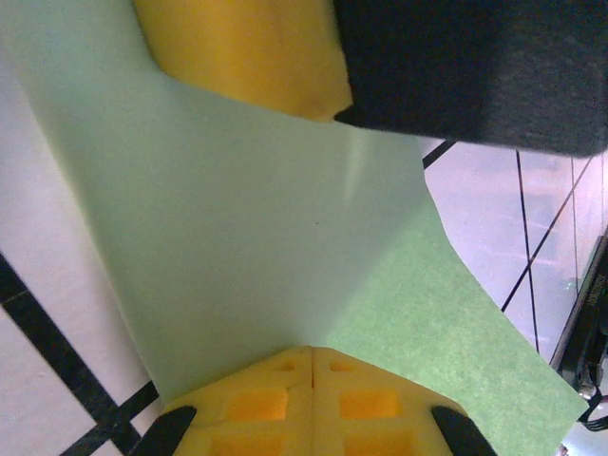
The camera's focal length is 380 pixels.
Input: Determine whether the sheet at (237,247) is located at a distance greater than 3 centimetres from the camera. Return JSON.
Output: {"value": true}
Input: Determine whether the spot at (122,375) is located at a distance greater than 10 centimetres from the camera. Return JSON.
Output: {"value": false}
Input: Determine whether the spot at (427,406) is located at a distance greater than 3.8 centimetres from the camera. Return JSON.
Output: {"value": true}
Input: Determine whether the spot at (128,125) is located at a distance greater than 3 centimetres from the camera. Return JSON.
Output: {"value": true}
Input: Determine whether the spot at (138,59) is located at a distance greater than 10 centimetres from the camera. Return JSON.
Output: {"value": false}
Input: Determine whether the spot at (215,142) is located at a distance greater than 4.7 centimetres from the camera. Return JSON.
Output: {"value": true}
